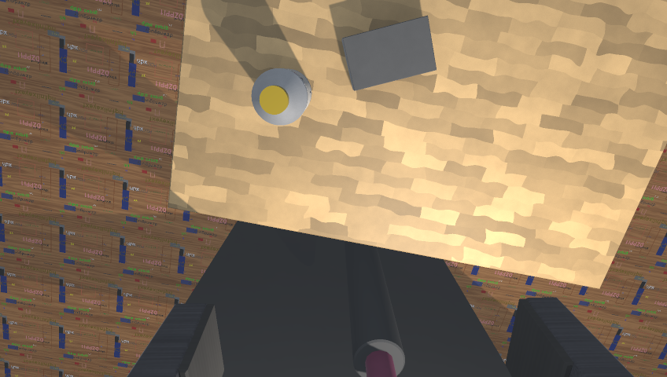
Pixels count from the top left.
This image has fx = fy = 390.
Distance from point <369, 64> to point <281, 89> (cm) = 15.3 cm
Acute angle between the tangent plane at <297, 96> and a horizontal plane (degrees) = 57 deg
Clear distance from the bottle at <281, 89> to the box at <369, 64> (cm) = 5.7 cm
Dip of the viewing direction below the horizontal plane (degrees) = 73 deg
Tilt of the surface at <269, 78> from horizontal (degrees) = 57 deg
